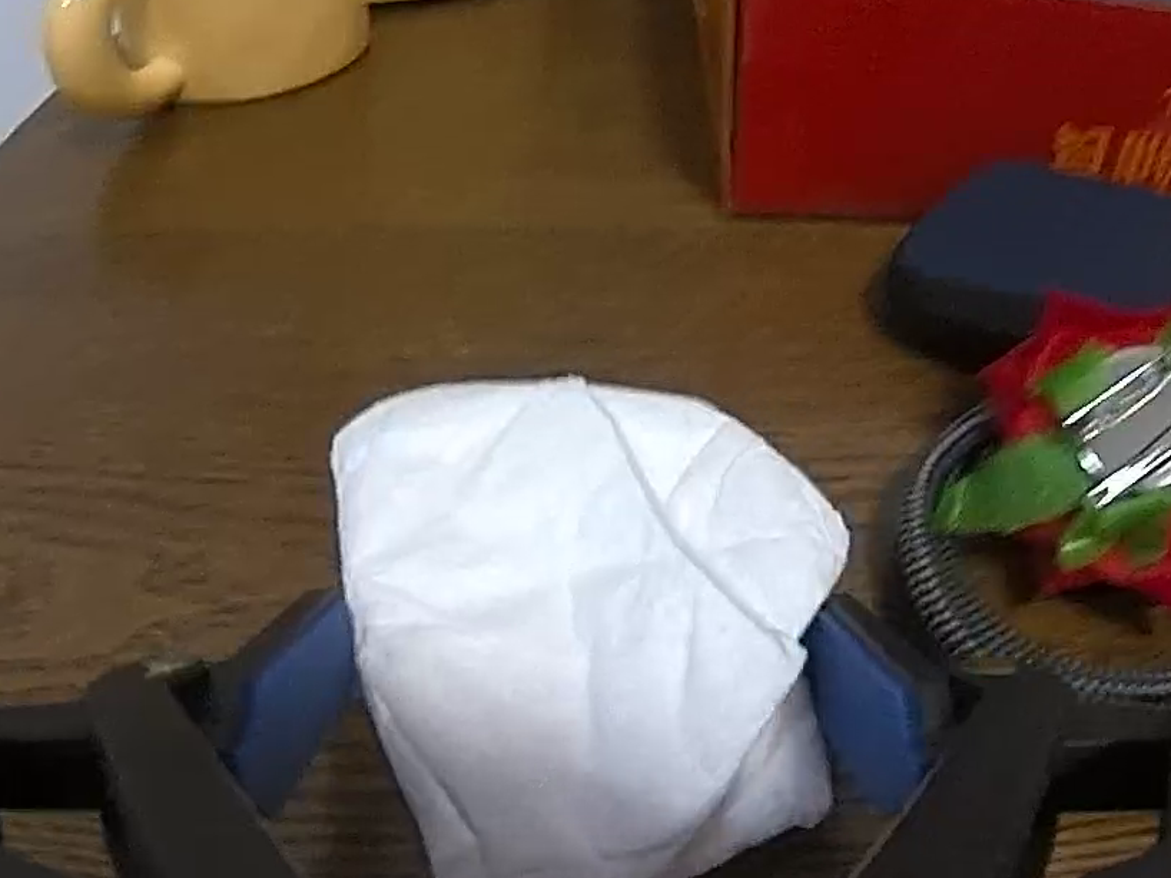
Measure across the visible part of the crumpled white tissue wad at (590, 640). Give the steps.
Real size ~ 5.9 cm
Endpoints: (356, 654), (812, 628)
Size in the image = sqrt((812 - 356)**2 + (654 - 628)**2) = 457 px
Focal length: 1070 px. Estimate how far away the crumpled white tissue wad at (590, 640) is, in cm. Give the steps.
Depth = focal length * real size / size in the image = 1070 * 5.9 / 457 = 13.8 cm
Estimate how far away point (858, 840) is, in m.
0.142
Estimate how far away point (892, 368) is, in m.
0.237
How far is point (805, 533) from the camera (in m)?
0.147
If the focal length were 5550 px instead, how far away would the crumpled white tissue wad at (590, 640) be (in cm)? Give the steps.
Depth = focal length * real size / size in the image = 5550 * 5.9 / 457 = 71.7 cm
